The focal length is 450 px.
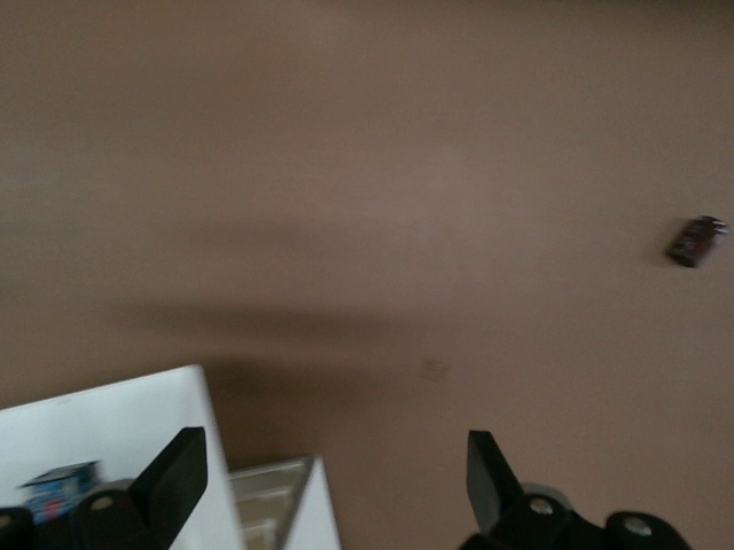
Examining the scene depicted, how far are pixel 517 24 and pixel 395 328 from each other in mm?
363

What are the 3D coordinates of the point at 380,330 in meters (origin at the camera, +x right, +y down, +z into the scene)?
(0.012, 0.061, 0.503)

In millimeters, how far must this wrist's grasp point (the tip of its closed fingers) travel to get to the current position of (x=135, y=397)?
198

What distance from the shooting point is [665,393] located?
497 mm

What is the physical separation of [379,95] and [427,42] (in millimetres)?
78

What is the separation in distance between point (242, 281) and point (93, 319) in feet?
0.597

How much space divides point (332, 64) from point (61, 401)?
1.347 ft

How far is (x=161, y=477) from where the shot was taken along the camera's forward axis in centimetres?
11.8

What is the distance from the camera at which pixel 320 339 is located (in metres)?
0.506

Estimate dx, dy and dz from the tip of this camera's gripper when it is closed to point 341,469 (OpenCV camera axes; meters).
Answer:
(-0.022, 0.163, 0.348)

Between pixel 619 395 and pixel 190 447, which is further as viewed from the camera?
pixel 619 395

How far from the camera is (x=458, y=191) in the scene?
49.4 centimetres

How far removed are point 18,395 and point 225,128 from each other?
1.303 feet

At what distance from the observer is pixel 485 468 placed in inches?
4.81

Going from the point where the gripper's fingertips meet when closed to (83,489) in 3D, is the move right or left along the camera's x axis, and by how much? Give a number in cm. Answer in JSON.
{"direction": "left", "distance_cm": 17.8}

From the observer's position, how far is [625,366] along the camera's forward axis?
497mm

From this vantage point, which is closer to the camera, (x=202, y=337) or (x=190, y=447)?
(x=190, y=447)

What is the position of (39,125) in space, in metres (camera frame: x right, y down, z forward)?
(-0.379, -0.174, 0.504)

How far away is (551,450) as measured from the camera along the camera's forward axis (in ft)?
1.654

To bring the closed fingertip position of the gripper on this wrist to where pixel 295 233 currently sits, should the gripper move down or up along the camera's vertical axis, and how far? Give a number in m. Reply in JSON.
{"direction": "up", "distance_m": 0.109}

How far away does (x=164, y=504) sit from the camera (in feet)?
0.392

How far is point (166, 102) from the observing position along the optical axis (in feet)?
1.636

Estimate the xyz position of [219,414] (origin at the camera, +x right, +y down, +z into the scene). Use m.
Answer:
(-0.174, 0.159, 0.512)

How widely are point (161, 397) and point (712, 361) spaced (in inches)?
22.13

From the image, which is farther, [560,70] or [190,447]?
[560,70]
